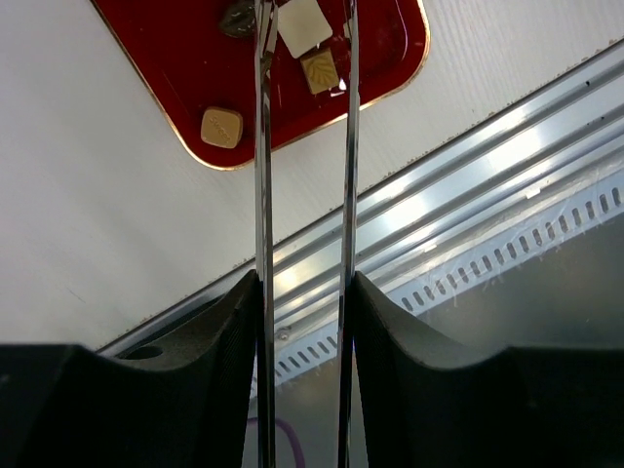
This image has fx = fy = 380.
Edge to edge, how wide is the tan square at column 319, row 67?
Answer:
Roughly 18 mm.
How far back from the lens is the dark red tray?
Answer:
Depth: 244 mm.
